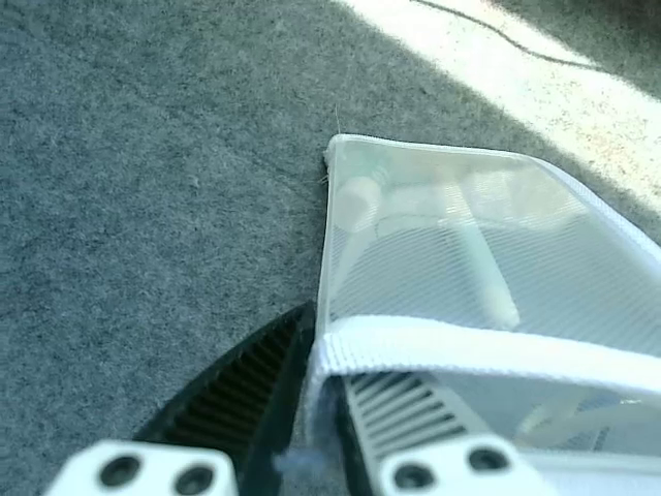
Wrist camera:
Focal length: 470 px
Question: depth from camera for pixel (70,212)
[a] 0.891 m [b] 0.500 m [c] 0.281 m [d] 0.158 m
Answer: [c] 0.281 m

Question: What's the depth to pixel (409,69)?
[a] 0.450 m [b] 0.296 m [c] 0.684 m
Answer: [b] 0.296 m

Question: Estimate the camera's range to pixel (610,267).
[a] 0.273 m [b] 0.930 m [c] 0.618 m [d] 0.411 m
Answer: [a] 0.273 m

Question: Give me the range from the camera to pixel (294,234).
[a] 0.609 m [b] 0.283 m
Answer: [b] 0.283 m

